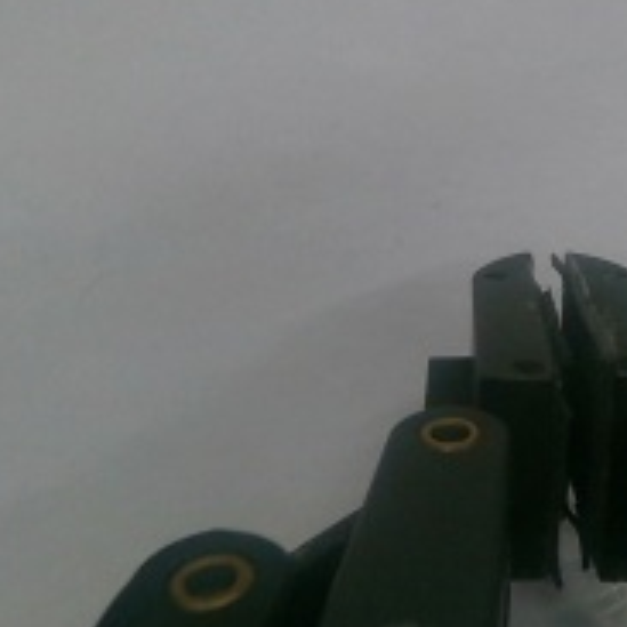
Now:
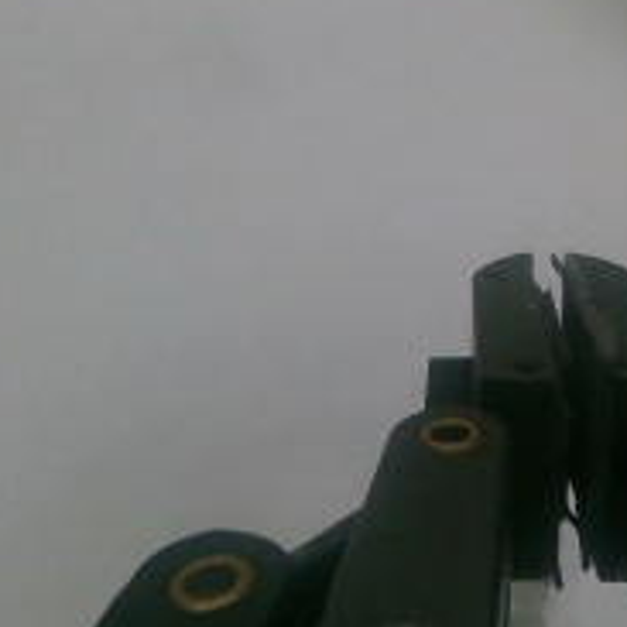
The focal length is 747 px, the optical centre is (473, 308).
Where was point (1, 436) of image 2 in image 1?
[116, 172]
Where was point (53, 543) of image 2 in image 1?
[196, 318]
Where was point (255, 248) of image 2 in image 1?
out of view
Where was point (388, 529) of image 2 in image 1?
on the gripper
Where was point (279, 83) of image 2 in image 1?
out of view
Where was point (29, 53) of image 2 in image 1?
out of view
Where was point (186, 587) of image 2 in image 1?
on the gripper
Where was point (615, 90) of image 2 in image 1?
out of view
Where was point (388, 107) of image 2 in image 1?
out of view
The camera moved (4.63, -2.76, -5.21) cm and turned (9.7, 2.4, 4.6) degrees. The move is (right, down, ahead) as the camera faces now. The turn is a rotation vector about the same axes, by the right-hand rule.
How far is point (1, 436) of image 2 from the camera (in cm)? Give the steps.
In image 1: (116, 172)
Lens distortion: small
Corrected for the turn = (116, 172) rotated by (-9.7, -2.4, -4.6) degrees = (77, 329)
Disparity in y = 329 - 436 = -107 px
Pixels from centre = 329 - 308 = 21 px
Depth = (focal length × move down - pixels from centre × move ahead) / disparity = (747 × (-2.76) - 21 × (-5.21)) / (-107) = (-2061.72 - (-109.41)) / (-107) = -1952.31 / (-107) = 18.2 cm
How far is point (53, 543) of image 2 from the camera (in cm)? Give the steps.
In image 1: (196, 318)
Lens distortion: small
Corrected for the turn = (196, 318) rotated by (-9.7, -2.4, -4.6) degrees = (161, 472)
Disparity in x = 161 - 53 = 108 px
Pixels from centre = 161 - 473 = -312 px
Depth = (focal length × move right - pixels from centre × move ahead) / disparity = (747 × 4.63 - (-312) × (-5.21)) / 108 = (3458.61 - 1625.52) / 108 = 1833.09 / 108 = 17.0 cm
